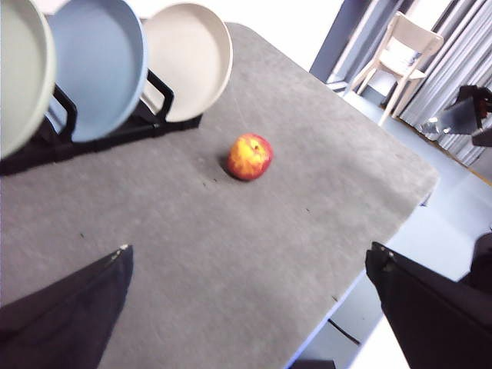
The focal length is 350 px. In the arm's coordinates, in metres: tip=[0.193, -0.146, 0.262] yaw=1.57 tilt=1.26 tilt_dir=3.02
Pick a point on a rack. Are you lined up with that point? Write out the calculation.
Rack: at (48, 146)
Going straight down, the gripper lands: below the image
Error right in the image ≈ -0.194 m
Error up in the image ≈ 0.293 m
Image right, in the arm's axes = (cos(yaw), sin(yaw)) = (cos(1.57), sin(1.57)) = (0.001, 1.000)
Image up, in the arm's axes = (-sin(yaw), cos(yaw)) = (-1.000, 0.001)
Move = error right × image right + error up × image up = -0.194 × (0.001, 1.000) + 0.293 × (-1.000, 0.001) = (-0.293, -0.194) m
Target = tip + move = (0.193, -0.146) + (-0.293, -0.194) = (-0.100, -0.340) m
Length of the move = √((-0.293)² + (-0.194)²) = 0.351 m
Lined up (within 0.02 m)? 0.351 ≥ 0.02, so no
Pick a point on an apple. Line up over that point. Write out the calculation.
Apple: at (251, 153)
Going straight down, the gripper lands: below the image
Error right in the image ≈ 0.071 m
Error up in the image ≈ 0.366 m
Image right, in the arm's axes = (cos(yaw), sin(yaw)) = (cos(1.57), sin(1.57)) = (0.001, 1.000)
Image up, in the arm's axes = (-sin(yaw), cos(yaw)) = (-1.000, 0.001)
Move = error right × image right + error up × image up = 0.071 × (0.001, 1.000) + 0.366 × (-1.000, 0.001) = (-0.366, 0.071) m
Target = tip + move = (0.193, -0.146) + (-0.366, 0.071) = (-0.173, -0.075) m
Length of the move = √((-0.366)² + 0.071²) = 0.373 m
Lined up to begin with (within 0.02 m)? 0.373 ≥ 0.02, so no
